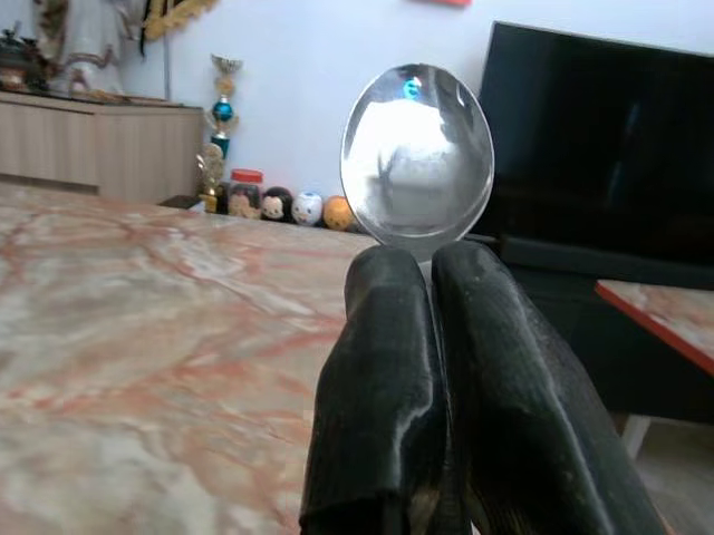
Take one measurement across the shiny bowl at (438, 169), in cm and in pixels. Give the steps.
Actual size ≈ 4.2 cm
Edges: (347, 123), (490, 195)
Size in pixels = √((490 - 347)² + (195 - 123)²) = 160 px
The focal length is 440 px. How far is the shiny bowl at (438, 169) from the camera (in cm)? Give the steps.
Distance from the camera = focal length · actual size / size in pixels = 440 · 4.2 / 160 = 11.6 cm
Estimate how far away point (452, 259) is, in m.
0.09
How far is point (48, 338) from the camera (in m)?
0.39
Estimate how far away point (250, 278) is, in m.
0.59
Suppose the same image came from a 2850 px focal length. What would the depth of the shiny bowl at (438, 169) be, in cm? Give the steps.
Distance from the camera = focal length · actual size / size in pixels = 2850 · 4.2 / 160 = 74.8 cm
